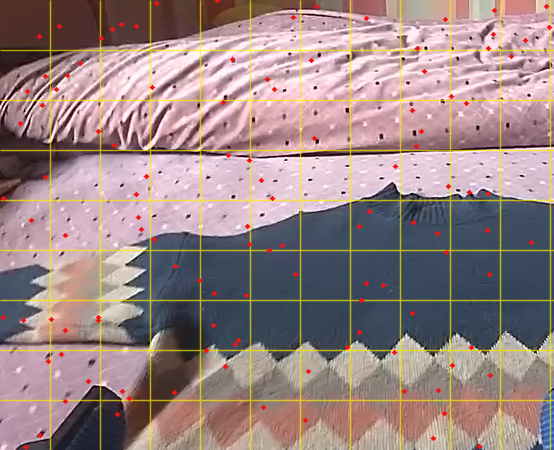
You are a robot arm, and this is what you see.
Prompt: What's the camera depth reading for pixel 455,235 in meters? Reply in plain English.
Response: In this image, the depth of pixel 455,235 is roughly 0.544 meters.

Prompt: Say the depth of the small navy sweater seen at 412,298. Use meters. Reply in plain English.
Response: In this image, the depth of the small navy sweater seen at 412,298 is roughly 0.463 meters.

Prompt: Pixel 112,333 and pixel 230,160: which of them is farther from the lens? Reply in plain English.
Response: Out of pixel 112,333 and pixel 230,160, the one further from the camera is pixel 230,160.

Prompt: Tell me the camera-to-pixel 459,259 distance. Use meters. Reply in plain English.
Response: From the viewpoint of this photo, pixel 459,259 is 0.505 meters away.

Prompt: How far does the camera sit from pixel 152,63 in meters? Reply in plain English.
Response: The depth of pixel 152,63 is 0.916 meters.

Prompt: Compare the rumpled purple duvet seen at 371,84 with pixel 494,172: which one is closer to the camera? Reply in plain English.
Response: Between the rumpled purple duvet seen at 371,84 and pixel 494,172, the lens is nearest to pixel 494,172.

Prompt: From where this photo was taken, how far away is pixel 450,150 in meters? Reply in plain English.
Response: Relative to the camera, pixel 450,150 sits at a depth of 0.797 meters.

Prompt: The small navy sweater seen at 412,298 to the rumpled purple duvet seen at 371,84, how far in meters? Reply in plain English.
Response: A string stretched from the small navy sweater seen at 412,298 to the rumpled purple duvet seen at 371,84 would measure 0.469 meters.

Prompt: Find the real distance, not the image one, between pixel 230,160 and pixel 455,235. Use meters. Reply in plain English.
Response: Pixel 455,235 lies at a distance from pixel 230,160 of about 0.429 meters.

